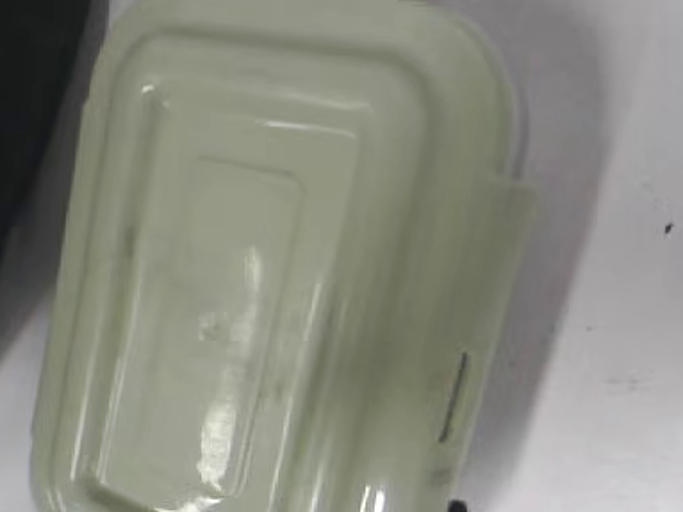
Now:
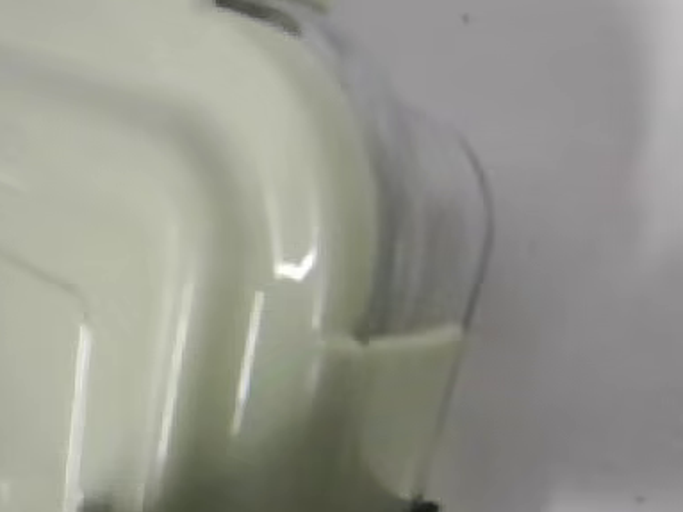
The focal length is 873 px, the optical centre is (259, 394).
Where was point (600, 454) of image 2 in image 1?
[566, 299]
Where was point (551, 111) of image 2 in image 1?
[525, 88]
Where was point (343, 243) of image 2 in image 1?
[470, 114]
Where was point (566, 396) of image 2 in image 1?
[542, 266]
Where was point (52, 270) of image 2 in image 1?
[253, 159]
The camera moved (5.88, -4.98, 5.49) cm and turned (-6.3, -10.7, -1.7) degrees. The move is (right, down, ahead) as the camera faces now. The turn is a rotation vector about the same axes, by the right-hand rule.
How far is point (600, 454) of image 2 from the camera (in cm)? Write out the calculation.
Match in image 1: (566, 299)
Lens distortion: small
With the camera's turn undone = (566, 299) rotated by (6.3, 10.7, 1.7) degrees = (777, 199)
Shift in y = 199 − 454 = -255 px
Pixels from centre = 199 − 394 = -195 px
Depth = (focal length × move down − pixels from centre × move ahead) / shift = (873 × (-4.98) − (-195) × 5.49) / (-255) = (-4347.54 − (-1070.55)) / (-255) = -3276.99 / (-255) = 12.9 cm
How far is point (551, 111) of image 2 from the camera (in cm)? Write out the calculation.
Match in image 1: (525, 88)
Lens distortion: small
With the camera's turn undone = (525, 88) rotated by (6.3, 10.7, 1.7) degrees = (747, -44)
Shift in x = 747 − 551 = 196 px
Pixels from centre = 747 − 259 = 488 px
Depth = (focal length × move right − pixels from centre × move ahead) / shift = (873 × 5.88 − 488 × 5.49) / 196 = (5133.24 − 2679.12) / 196 = 2454.12 / 196 = 12.5 cm
